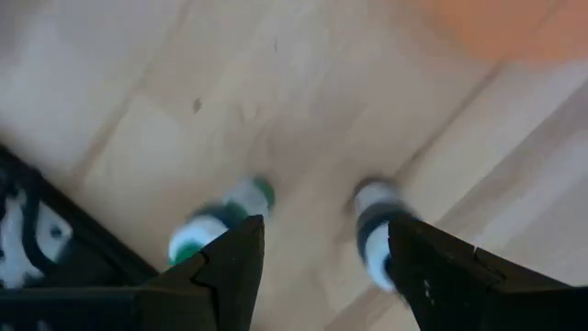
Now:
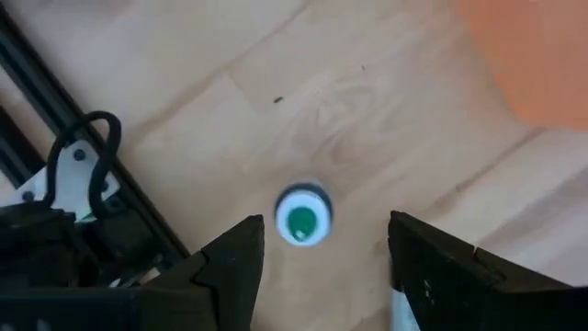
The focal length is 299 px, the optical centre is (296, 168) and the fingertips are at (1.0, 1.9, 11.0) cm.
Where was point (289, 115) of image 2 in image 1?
[213, 118]
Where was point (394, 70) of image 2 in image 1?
[308, 37]
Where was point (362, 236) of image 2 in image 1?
[323, 223]
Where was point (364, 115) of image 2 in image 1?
[289, 98]
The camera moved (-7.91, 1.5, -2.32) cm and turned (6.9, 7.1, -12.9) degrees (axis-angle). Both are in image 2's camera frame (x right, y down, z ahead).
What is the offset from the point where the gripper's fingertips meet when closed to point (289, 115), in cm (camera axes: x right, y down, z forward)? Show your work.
Match in image 1: (213, 118)
Lens distortion: small
Without the rotation = (213, 118) rotated by (-6.9, -7.1, 12.9) degrees = (183, 131)
Shift in x = 183 − 289 = -106 px
Pixels from centre = 183 − 296 = -113 px
Depth = (focal length × move right − pixels from centre × move ahead) / shift = (299 × (-7.91) − (-113) × (-2.32)) / (-106) = (-2365.09 − 262.16) / (-106) = -2627.25 / (-106) = 24.8 cm
Right of the camera = (x − centre x) × depth / focal length = (289 − 296) × 24.8 / 299 = -0.6 cm
Down from the camera = (y − centre y) × depth / focal length = (115 − 168) × 24.8 / 299 = -4.4 cm
Offset = (right, down, depth) − fingertips = (-0.6, -4.4, 24.8) − (1.0, 1.9, 11.0) = (-1.6, -6.3, 13.8) cm
Between the fingers? no
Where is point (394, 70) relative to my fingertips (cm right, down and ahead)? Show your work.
Match in image 1: (308, 37)
Lens distortion: small
Without the rotation = (308, 37) rotated by (-6.9, -7.1, 12.9) degrees = (295, 80)
Shift in x = 295 − 394 = -99 px
Pixels from centre = 295 − 296 = -1 px
Depth = (focal length × move right − pixels from centre × move ahead) / shift = (299 × (-7.91) − (-1) × (-2.32)) / (-99) = (-2365.09 − 2.32) / (-99) = -2367.41 / (-99) = 23.9 cm
Right of the camera = (x − centre x) × depth / focal length = (394 − 296) × 23.9 / 299 = 7.8 cm
Down from the camera = (y − centre y) × depth / focal length = (70 − 168) × 23.9 / 299 = -7.8 cm
Offset = (right, down, depth) − fingertips = (7.8, -7.8, 23.9) − (1.0, 1.9, 11.0) = (6.8, -9.7, 12.9) cm
Between the fingers? no
